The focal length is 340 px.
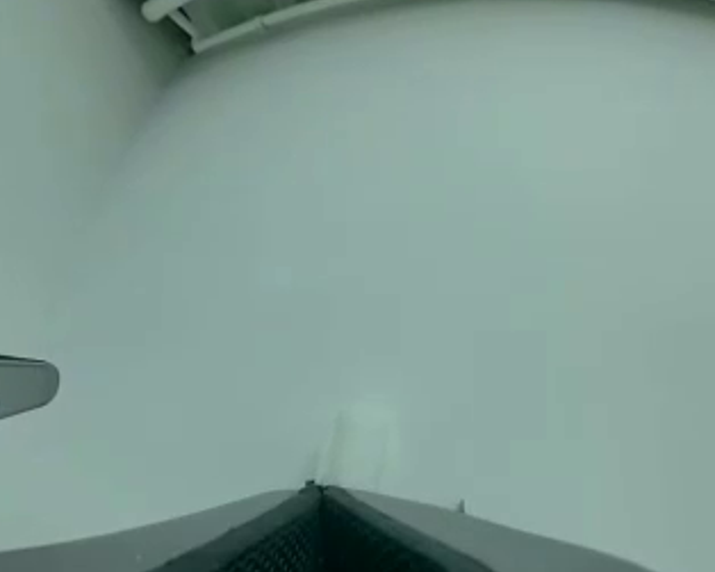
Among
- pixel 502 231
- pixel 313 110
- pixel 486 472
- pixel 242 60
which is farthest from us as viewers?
pixel 242 60

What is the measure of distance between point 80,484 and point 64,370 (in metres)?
0.297

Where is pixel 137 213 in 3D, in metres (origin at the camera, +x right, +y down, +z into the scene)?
(-0.600, -0.214, 0.842)

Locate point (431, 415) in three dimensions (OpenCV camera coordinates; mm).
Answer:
(99, 168, 426)

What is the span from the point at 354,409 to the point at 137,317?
20.46 inches

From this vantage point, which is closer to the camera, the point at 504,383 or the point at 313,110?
the point at 504,383

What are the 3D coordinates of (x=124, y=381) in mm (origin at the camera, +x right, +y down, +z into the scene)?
(-468, 184, 582)

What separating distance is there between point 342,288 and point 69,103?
114.0cm

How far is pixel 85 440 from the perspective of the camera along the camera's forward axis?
21.29 inches

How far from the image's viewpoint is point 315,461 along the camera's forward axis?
0.429m

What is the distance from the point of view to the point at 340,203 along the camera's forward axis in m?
0.647

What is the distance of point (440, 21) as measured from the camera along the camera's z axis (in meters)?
0.920

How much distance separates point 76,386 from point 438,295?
79.4 centimetres

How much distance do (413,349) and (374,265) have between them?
6.23 inches

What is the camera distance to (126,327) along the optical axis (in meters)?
0.650

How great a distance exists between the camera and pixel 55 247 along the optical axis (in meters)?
0.838

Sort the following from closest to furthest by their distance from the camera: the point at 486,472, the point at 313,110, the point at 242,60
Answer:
the point at 486,472 → the point at 313,110 → the point at 242,60

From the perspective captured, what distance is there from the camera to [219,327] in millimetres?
581

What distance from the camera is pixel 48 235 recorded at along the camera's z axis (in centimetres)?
81.8

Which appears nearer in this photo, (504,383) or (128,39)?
(504,383)

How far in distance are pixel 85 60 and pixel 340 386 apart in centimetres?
137.4

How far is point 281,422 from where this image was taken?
0.469m

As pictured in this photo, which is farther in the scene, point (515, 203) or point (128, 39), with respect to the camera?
point (128, 39)
